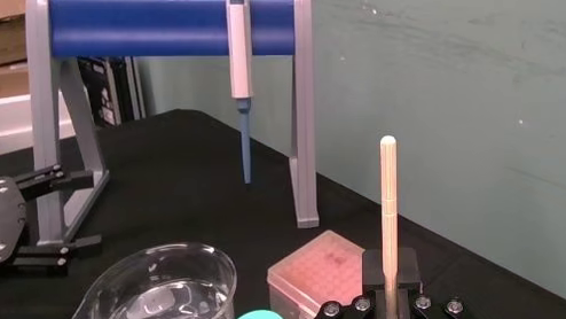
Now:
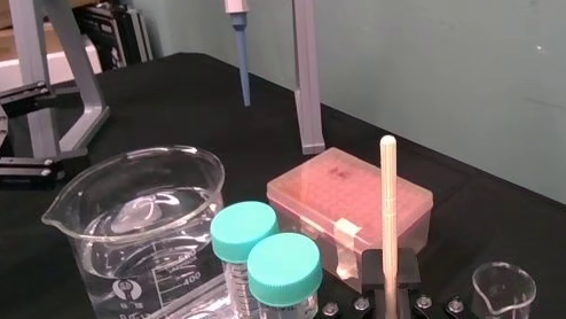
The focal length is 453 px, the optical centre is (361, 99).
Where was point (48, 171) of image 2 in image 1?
[64, 260]
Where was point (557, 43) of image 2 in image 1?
[537, 119]
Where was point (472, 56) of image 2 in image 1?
[458, 125]
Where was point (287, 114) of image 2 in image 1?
[281, 182]
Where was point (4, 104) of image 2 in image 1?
[22, 189]
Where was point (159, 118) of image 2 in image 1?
[158, 183]
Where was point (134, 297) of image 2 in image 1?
out of view
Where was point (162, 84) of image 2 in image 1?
[159, 144]
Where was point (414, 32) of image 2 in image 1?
[403, 98]
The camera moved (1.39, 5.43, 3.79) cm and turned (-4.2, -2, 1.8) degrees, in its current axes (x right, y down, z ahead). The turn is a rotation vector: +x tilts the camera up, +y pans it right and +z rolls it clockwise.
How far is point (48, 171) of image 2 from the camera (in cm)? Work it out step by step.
In image 1: (64, 260)
Lens distortion: small
With the camera's turn undone = (64, 260) rotated by (4.2, 2, -1.8) degrees = (97, 229)
Disparity in y = 229 − 171 = 58 px
Pixels from centre = 229 − 99 = 130 px
Depth = (focal length × move down − pixels from centre × move ahead) ÷ disparity = (453 × 5.43 − 130 × 3.79) ÷ 58 = (2459.79 − 492.7) ÷ 58 = 1967.09 ÷ 58 = 33.9 cm
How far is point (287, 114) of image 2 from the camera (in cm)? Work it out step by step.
In image 1: (281, 182)
Lens distortion: small
With the camera's turn undone = (281, 182) rotated by (4.2, 2, -1.8) degrees = (300, 150)
Disparity in y = 150 − 114 = 36 px
Pixels from centre = 150 − 99 = 51 px
Depth = (focal length × move down − pixels from centre × move ahead) ÷ disparity = (453 × 5.43 − 51 × 3.79) ÷ 36 = (2459.79 − 193.29) ÷ 36 = 2266.5 ÷ 36 = 63.0 cm
